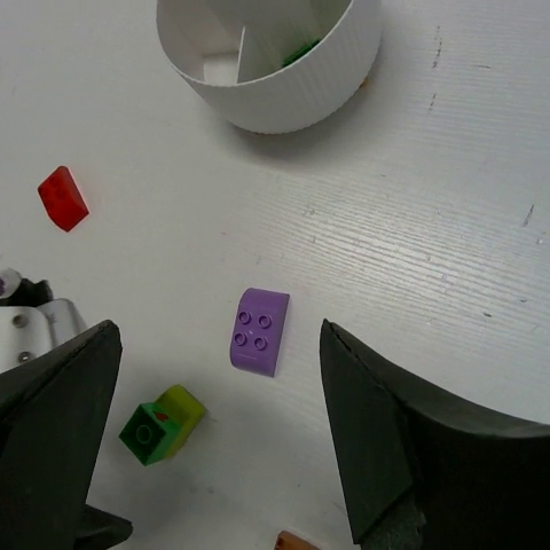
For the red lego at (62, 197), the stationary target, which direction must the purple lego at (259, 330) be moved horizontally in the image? Left.
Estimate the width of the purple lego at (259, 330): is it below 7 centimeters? Yes.
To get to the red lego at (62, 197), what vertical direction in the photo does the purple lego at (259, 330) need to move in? Up.
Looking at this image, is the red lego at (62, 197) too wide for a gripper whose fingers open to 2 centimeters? Yes.
